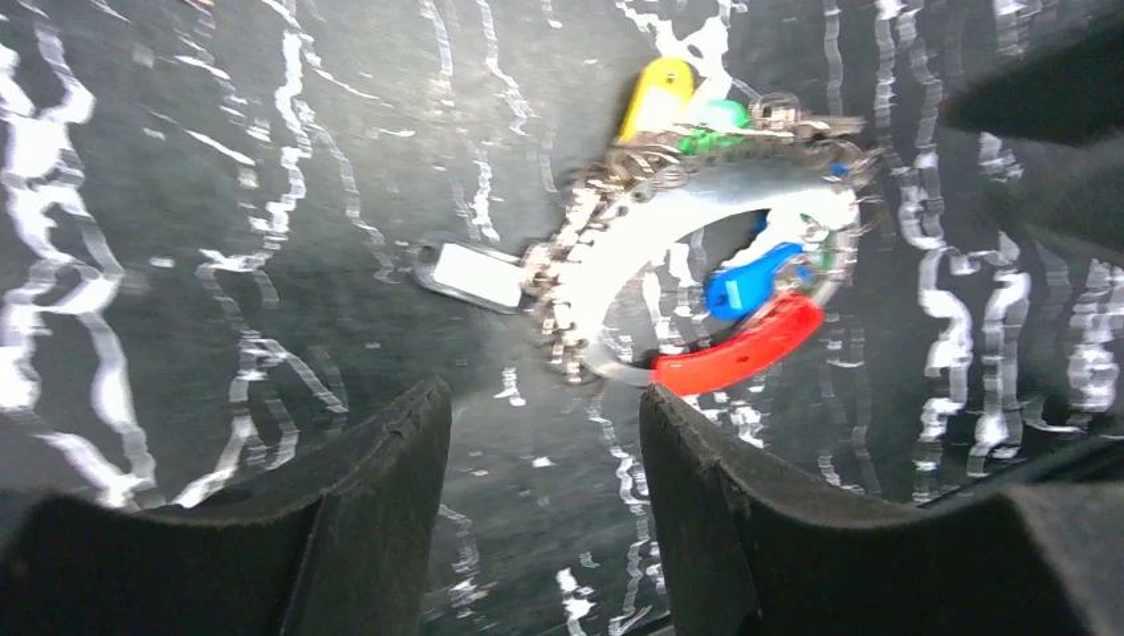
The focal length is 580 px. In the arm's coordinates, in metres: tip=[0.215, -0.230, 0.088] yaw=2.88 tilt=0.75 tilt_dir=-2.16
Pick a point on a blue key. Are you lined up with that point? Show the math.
Blue key: pixel (738, 290)
Going straight down, the gripper lands at: (490, 339)
Gap right in the picture: about 0.101 m
Gap up in the picture: about 0.016 m
Picture right, in the arm's axes = (cos(yaw), sin(yaw)) = (cos(2.88), sin(2.88)) = (-0.966, 0.259)
Picture up, in the arm's axes = (-sin(yaw), cos(yaw)) = (-0.259, -0.966)
Move = gap right * picture right + gap up * picture up = 0.101 * (-0.966, 0.259) + 0.016 * (-0.259, -0.966) = (-0.102, 0.011) m
Target = tip + move = (0.215, -0.230) + (-0.102, 0.011) = (0.113, -0.219) m
Length of the move = sqrt((-0.102)^2 + 0.011^2) = 0.103 m
Lined up (within 0.02 m)? 0.103 >= 0.02, so no
